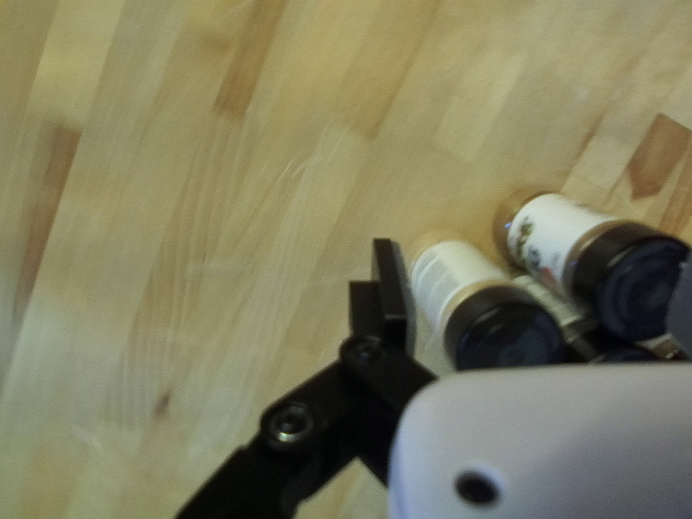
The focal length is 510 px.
Give me the depth of the point at column 654, row 145. Use cm. Reply in plain English. The camera is separated from the point at column 654, row 145 by 29.3 centimeters.
How far into the scene is the point at column 395, row 264, counting from the camera, in cm? Reply in plain English. Measured from the camera, the point at column 395, row 264 is 12.8 centimeters away.
Give the depth of the point at column 151, row 135 relative to the camera. Use cm. Reply in plain English. The range from the camera to the point at column 151, row 135 is 26.1 centimeters.
What's the camera depth reading for the point at column 200, row 320, in cm? Reply in plain English. The scene depth at the point at column 200, row 320 is 29.6 centimeters.
What distance is the point at column 242, row 151 from the camera at, in cm? Reply in plain English. Along the camera's viewing axis, the point at column 242, row 151 is 26.9 centimeters out.
Please compute the straight-line distance between the point at column 654, row 145 and the point at column 242, row 151. Use cm. Reply in plain English. The point at column 654, row 145 and the point at column 242, row 151 are 23.3 centimeters apart.
